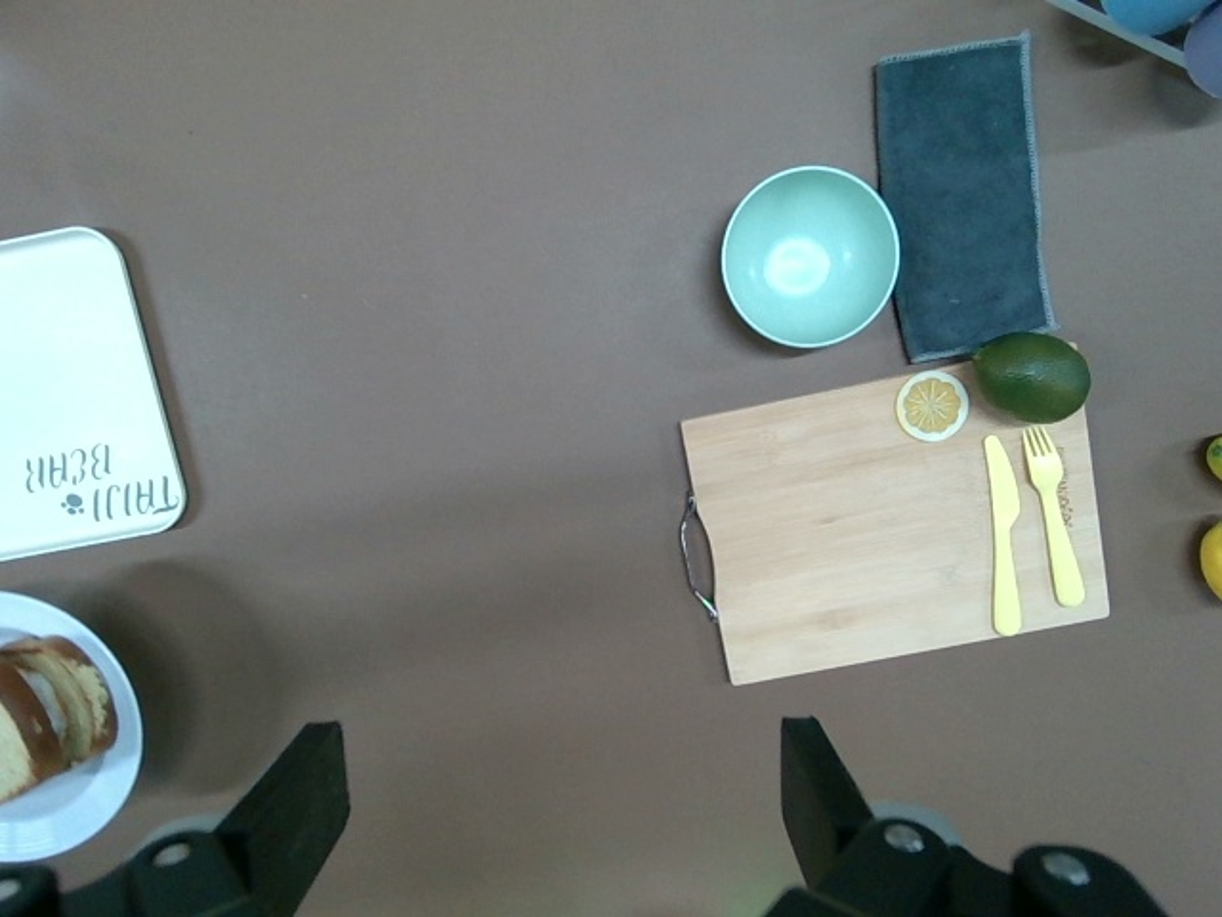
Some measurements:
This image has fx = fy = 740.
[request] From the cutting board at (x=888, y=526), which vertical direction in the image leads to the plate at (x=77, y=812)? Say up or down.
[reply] down
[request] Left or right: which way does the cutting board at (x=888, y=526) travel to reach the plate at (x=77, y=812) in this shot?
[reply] left
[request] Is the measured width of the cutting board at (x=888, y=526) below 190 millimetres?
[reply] no
